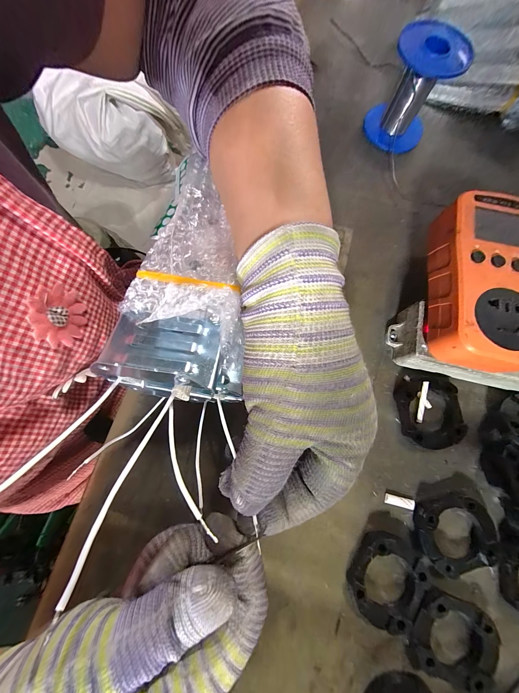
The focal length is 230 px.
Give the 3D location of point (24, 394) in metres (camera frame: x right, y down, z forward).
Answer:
(-0.146, 0.030, 0.141)

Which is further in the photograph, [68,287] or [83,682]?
[68,287]

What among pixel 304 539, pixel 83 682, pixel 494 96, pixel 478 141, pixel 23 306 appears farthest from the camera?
pixel 478 141

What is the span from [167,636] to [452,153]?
0.468 m

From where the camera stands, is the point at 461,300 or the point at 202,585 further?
the point at 461,300

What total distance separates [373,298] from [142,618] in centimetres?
26.4

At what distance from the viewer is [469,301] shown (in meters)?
0.148

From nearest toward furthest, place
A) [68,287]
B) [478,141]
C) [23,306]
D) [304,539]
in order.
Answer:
[23,306] → [68,287] → [304,539] → [478,141]

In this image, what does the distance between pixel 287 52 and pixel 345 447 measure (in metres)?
0.201

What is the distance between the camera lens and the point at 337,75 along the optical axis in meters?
0.275

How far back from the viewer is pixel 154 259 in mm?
142

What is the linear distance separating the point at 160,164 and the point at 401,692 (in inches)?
57.53

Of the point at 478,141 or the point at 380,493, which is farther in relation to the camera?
the point at 478,141

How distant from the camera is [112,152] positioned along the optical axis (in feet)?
2.957

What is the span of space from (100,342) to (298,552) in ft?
0.758

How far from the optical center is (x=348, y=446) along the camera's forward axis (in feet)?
0.360

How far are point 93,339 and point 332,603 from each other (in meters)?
0.273

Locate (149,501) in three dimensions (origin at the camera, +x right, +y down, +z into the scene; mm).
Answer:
(-89, 125, 183)

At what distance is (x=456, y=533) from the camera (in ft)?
0.602

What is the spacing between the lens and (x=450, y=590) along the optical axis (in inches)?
6.94

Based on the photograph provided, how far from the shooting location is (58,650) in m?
0.092

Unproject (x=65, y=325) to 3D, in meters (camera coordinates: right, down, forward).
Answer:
(-0.131, -0.014, 0.154)

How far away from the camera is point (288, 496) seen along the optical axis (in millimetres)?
121
